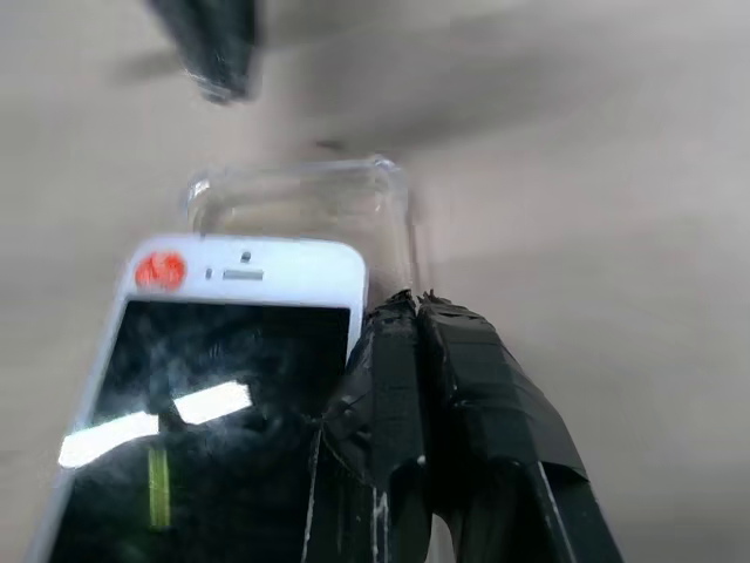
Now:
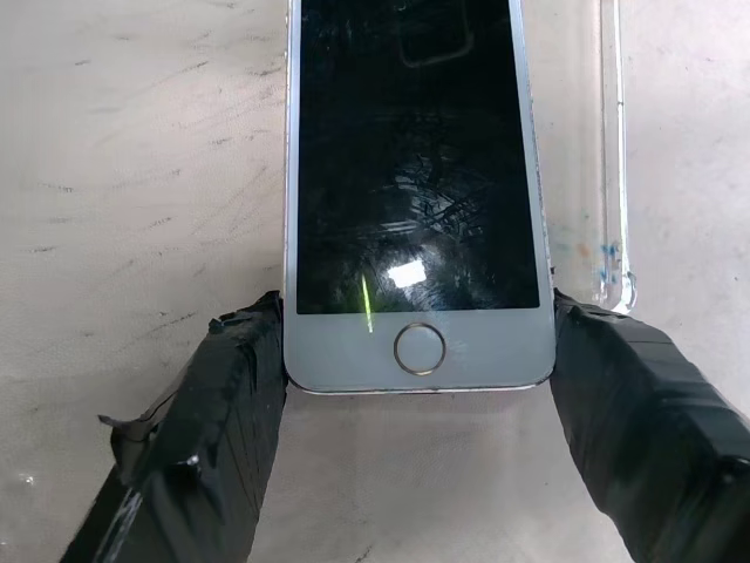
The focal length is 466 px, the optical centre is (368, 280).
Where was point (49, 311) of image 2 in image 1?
out of view
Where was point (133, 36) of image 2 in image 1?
out of view
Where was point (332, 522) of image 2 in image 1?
out of view
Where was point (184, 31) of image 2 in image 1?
out of view
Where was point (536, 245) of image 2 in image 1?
moved
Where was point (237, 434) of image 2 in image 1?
on the gripper
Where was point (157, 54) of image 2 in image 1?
out of view
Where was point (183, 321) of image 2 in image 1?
out of view
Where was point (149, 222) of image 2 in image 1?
out of view
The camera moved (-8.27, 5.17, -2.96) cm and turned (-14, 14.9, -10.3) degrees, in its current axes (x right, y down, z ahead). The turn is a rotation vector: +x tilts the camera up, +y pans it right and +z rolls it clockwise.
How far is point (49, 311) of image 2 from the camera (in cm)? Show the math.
In image 1: out of view, so can't triangulate
Depth ~ 9.3 cm
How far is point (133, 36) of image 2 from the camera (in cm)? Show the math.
In image 1: out of view, so can't triangulate
Depth ~ 10.8 cm
